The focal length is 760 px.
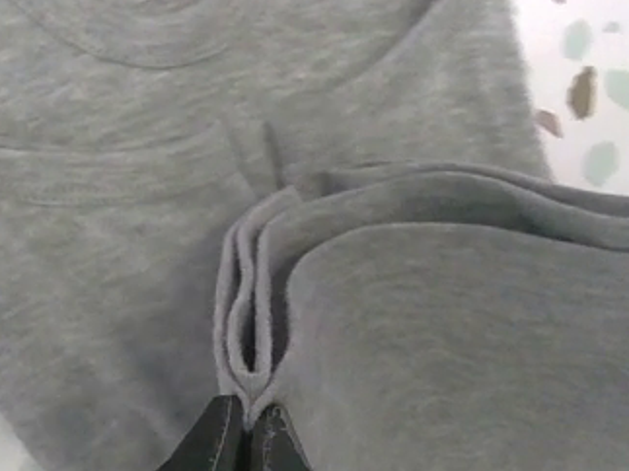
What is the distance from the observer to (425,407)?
0.200 metres

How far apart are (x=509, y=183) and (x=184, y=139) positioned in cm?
10.2

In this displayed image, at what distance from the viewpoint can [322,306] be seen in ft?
0.598

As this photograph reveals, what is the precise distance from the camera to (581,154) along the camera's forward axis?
297 millimetres

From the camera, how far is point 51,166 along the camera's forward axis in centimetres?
22.0

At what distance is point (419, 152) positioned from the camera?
0.264 metres

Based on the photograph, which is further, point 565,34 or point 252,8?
point 565,34

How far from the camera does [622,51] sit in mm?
304

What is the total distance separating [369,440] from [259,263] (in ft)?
0.187

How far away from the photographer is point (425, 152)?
0.265 m

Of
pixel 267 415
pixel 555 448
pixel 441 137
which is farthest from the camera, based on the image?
pixel 441 137

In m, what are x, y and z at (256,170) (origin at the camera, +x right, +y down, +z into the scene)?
(-0.019, -0.020, 0.244)

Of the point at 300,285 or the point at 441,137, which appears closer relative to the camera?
the point at 300,285

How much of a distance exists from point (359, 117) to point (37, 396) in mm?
134

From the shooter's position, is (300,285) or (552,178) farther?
(552,178)

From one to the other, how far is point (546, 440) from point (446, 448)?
0.091 feet

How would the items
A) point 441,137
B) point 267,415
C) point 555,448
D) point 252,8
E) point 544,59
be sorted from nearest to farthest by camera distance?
point 267,415 → point 555,448 → point 252,8 → point 441,137 → point 544,59

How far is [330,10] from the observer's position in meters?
0.253

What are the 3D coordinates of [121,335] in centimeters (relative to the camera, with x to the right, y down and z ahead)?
(-5.9, 3.1, 22.9)

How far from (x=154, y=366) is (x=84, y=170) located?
6.3 centimetres

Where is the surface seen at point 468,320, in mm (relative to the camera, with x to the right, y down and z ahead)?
(39, 22, 194)

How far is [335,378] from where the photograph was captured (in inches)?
7.32

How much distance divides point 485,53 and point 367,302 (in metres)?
0.127
